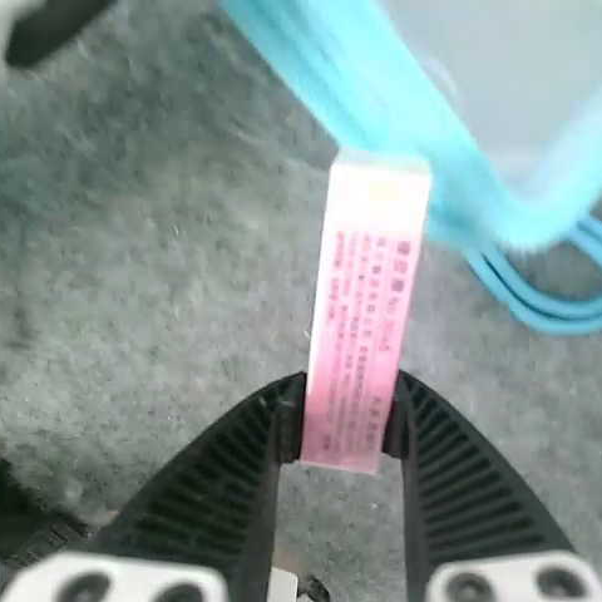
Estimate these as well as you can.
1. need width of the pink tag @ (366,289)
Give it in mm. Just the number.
19
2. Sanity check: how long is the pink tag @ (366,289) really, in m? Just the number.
0.068
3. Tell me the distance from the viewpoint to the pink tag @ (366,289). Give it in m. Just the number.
0.113
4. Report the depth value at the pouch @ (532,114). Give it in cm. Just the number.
20.8
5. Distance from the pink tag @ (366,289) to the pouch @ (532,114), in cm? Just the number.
12.9
